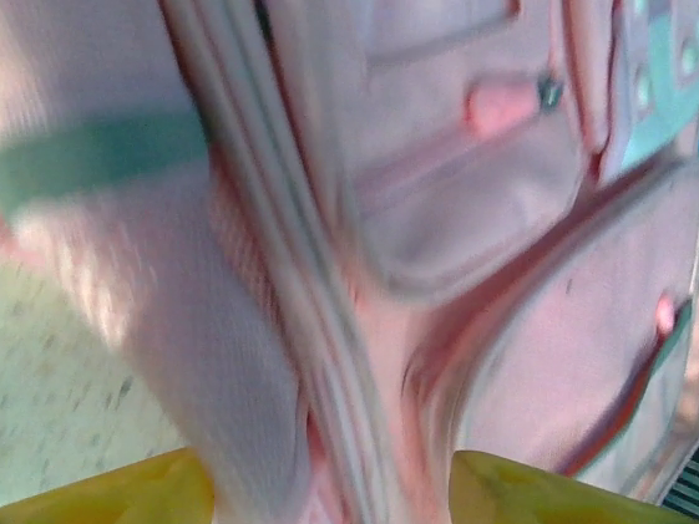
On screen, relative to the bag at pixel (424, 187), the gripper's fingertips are lower.
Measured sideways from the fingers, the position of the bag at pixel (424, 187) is 2.6 centimeters right.
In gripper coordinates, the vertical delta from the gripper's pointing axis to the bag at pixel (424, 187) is 3.9 centimeters up.
